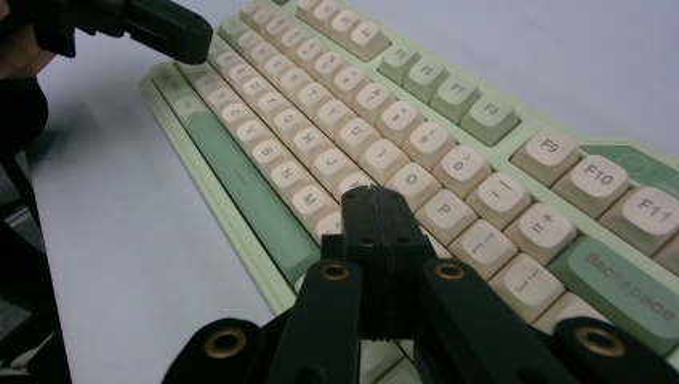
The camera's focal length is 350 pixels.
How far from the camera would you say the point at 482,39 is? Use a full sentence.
The point at 482,39 has a depth from the camera of 22.7 centimeters.
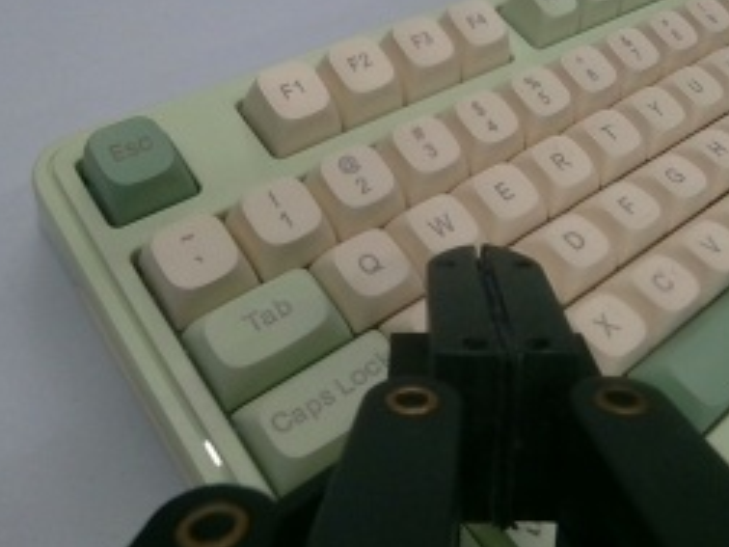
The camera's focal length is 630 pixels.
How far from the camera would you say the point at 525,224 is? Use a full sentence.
The point at 525,224 has a depth from the camera of 13.9 centimeters.
